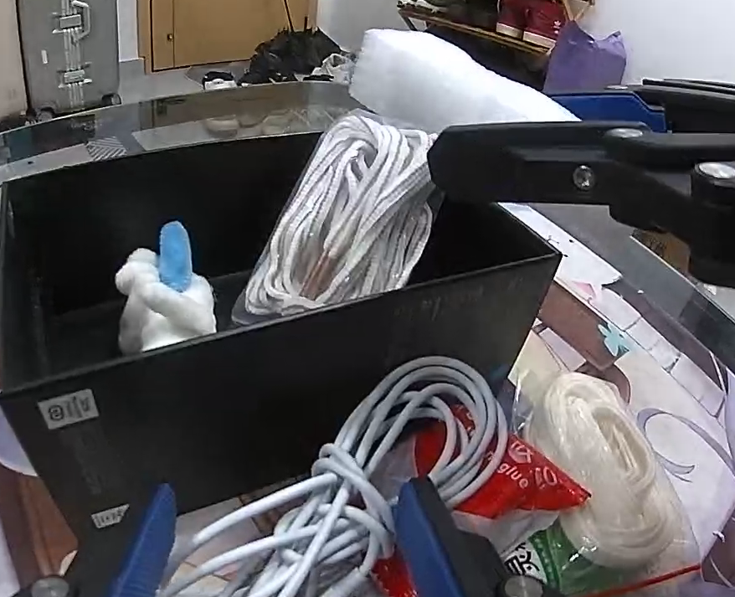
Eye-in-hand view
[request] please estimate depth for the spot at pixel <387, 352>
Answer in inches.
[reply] 5.9 inches
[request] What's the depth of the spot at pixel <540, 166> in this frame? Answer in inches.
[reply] 4.2 inches
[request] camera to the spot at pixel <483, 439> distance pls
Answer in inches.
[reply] 5.8 inches
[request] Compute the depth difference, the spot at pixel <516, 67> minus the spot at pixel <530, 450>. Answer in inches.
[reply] 56.1 inches
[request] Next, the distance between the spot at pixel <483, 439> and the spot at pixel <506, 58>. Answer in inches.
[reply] 68.8 inches
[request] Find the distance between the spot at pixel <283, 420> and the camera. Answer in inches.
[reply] 5.7 inches
